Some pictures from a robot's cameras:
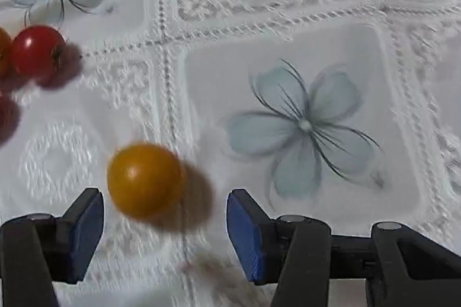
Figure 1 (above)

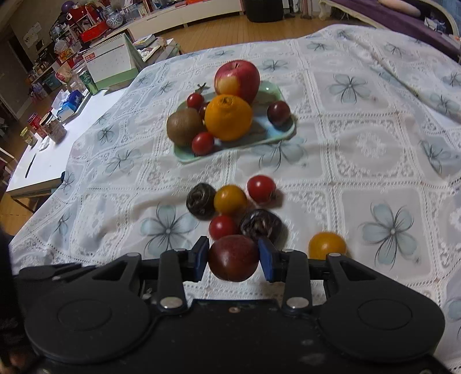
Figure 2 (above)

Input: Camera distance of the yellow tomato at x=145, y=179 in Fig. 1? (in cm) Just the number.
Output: 19.5
